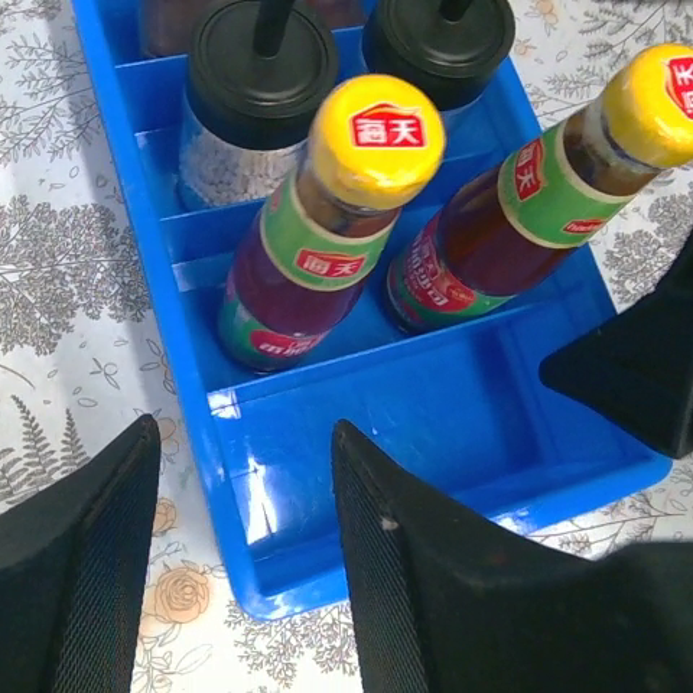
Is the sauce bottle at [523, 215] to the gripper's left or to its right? right
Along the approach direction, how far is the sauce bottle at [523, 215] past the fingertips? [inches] 3.9
